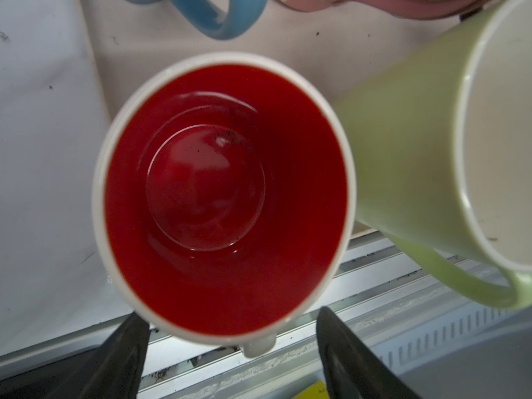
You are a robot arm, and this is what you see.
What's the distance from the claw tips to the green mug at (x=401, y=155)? 8.8 centimetres in a straight line.
